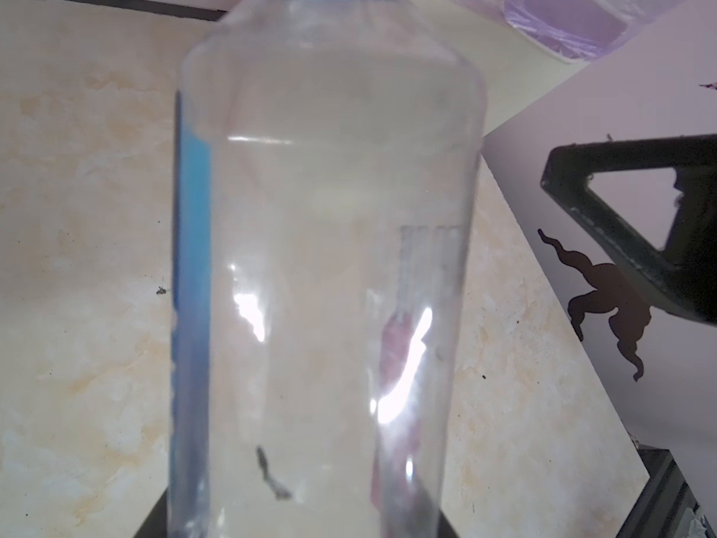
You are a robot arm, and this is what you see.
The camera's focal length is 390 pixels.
<question>In three-dimensional space, how far apart are point 695,463 and point 576,400?</question>
<answer>22.6cm.</answer>
<question>I'm trying to figure out if point 121,503 or point 695,463 is closer to the camera. Which?</question>
<answer>Point 121,503.</answer>
<question>which is nearer, point 607,8 or point 576,400</question>
<answer>Point 607,8.</answer>
